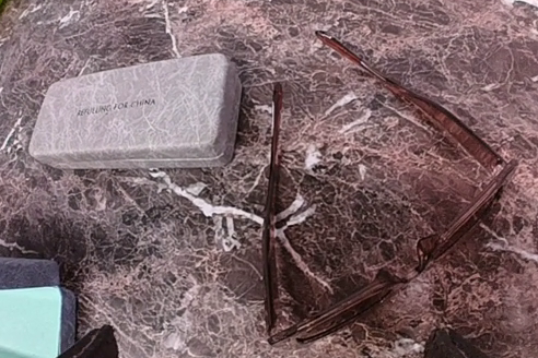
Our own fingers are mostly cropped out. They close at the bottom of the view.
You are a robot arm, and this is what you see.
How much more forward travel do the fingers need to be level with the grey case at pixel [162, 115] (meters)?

0.148

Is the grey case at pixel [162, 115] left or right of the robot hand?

left

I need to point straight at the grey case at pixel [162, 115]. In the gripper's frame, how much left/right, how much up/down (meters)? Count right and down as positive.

(-0.066, -0.021)

